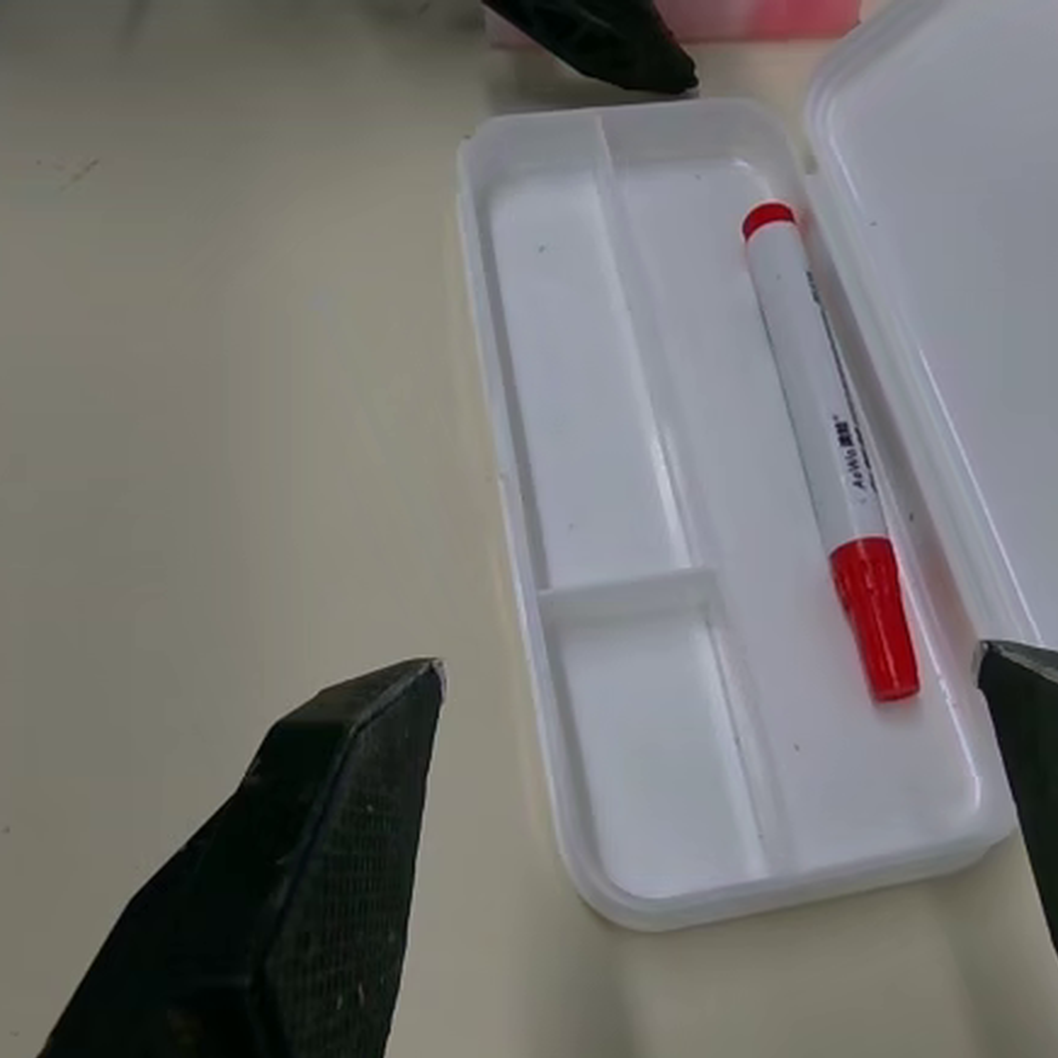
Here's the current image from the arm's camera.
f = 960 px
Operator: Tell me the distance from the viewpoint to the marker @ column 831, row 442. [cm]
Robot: 20.4
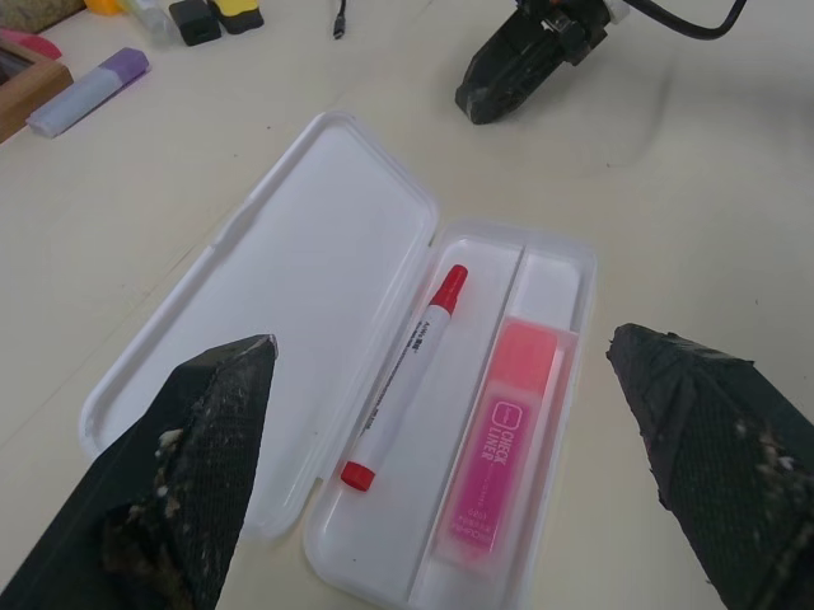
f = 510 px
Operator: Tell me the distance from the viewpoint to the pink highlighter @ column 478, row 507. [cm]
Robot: 19.5
